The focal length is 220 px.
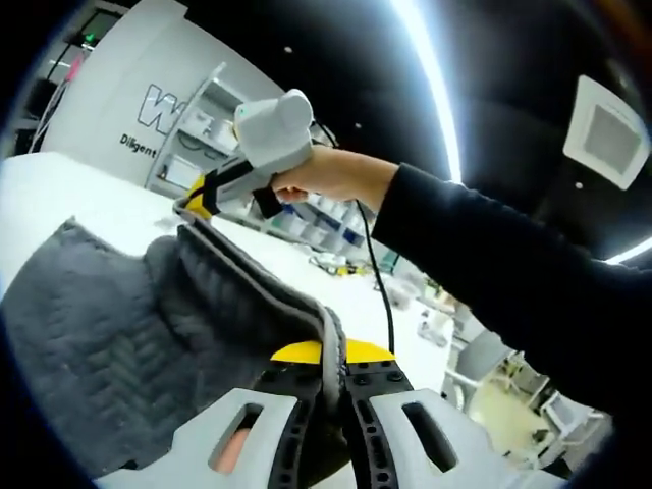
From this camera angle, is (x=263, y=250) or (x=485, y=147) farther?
(x=485, y=147)

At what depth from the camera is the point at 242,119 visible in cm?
15.7

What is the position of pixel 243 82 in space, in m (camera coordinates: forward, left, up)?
(2.076, 1.118, 2.120)

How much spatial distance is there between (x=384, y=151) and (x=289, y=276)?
12.193 feet

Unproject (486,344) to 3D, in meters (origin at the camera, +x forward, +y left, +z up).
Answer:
(0.750, -0.749, -0.480)

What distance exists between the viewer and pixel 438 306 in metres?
2.904

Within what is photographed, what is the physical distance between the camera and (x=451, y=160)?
2.492m

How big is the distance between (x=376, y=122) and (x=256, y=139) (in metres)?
3.410

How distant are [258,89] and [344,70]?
1180 millimetres

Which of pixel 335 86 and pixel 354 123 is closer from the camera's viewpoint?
pixel 335 86

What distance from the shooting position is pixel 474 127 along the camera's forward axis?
2069 mm

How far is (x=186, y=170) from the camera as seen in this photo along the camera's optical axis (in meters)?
1.806

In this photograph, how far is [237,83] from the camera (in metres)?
2.027

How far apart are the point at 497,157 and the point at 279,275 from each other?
133.11 inches

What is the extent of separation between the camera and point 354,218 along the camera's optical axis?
3976 millimetres

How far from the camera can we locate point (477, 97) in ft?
5.186

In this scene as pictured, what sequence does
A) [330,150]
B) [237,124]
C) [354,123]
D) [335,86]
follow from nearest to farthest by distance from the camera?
[237,124] < [330,150] < [335,86] < [354,123]
